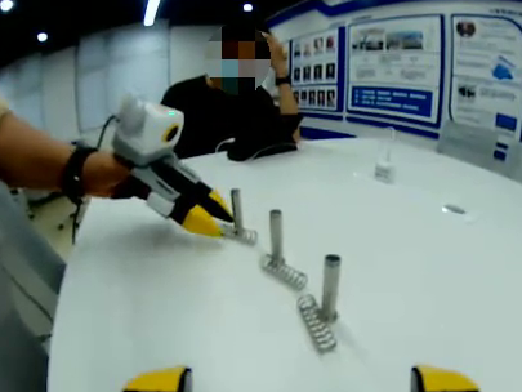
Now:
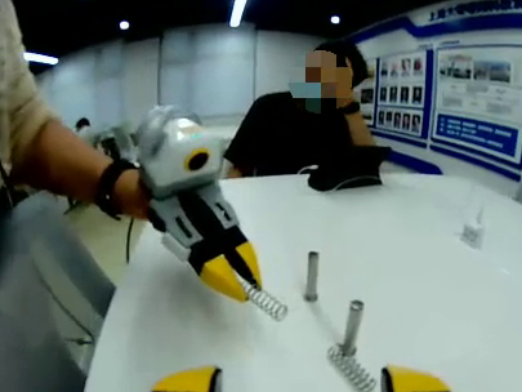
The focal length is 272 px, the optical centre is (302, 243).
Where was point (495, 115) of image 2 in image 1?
[409, 81]
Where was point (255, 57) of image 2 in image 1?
[169, 53]
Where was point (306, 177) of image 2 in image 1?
[224, 153]
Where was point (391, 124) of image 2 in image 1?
[306, 102]
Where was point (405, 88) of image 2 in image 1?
[318, 66]
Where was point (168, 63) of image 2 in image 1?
[84, 71]
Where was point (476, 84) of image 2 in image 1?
[389, 54]
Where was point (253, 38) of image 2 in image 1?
[167, 34]
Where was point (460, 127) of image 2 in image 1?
[375, 96]
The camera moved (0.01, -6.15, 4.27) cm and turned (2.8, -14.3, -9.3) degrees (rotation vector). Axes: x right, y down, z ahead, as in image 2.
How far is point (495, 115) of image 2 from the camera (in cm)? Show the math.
In image 1: (409, 81)
Lens distortion: too large to triangulate
Estimated depth ≈ 168.9 cm
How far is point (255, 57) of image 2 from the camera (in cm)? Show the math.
In image 1: (169, 53)
Lens distortion: too large to triangulate
Estimated depth ≈ 383.8 cm
